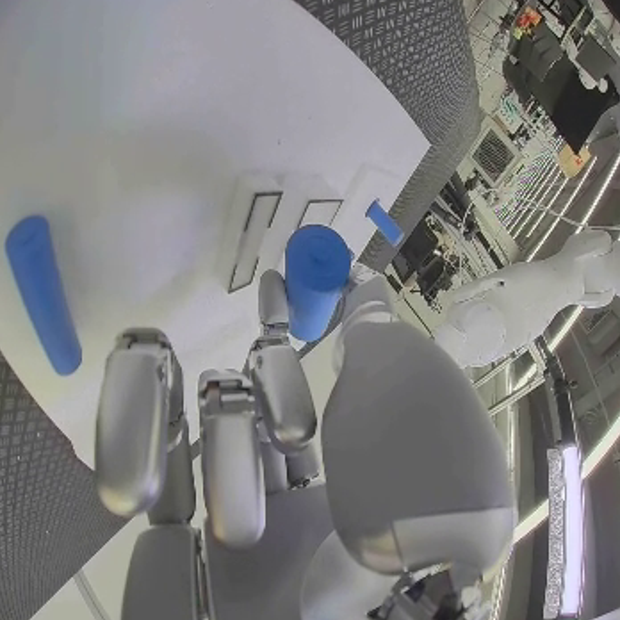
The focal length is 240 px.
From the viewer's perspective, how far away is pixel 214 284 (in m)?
0.142

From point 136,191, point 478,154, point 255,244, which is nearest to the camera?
point 136,191

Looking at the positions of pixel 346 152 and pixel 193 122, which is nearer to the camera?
pixel 193 122

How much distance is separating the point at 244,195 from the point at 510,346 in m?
0.382

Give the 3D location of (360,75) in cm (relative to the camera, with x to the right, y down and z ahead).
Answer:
(2.6, -10.8, 11.2)

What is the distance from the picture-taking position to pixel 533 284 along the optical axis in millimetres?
273

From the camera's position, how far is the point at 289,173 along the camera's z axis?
0.423 ft

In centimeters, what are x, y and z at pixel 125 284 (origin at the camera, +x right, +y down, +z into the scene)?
(-8.2, -1.1, 8.9)

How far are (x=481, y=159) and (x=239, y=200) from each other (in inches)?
103.67

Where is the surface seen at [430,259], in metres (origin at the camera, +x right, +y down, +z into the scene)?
(0.899, -0.323, 1.657)

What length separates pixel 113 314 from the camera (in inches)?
3.57

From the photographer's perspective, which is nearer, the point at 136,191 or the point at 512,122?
the point at 136,191

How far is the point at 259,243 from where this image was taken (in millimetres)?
133

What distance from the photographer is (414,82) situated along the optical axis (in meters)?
0.155

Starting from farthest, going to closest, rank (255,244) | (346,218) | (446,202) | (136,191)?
(446,202) → (346,218) → (255,244) → (136,191)

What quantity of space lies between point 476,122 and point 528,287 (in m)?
0.295

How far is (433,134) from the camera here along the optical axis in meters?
0.260

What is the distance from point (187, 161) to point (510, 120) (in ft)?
11.026

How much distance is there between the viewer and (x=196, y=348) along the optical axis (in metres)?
0.172

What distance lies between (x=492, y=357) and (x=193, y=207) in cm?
37.0

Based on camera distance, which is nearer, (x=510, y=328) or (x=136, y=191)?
(x=136, y=191)

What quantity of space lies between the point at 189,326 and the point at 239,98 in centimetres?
11.3

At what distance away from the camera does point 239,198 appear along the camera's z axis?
0.110m
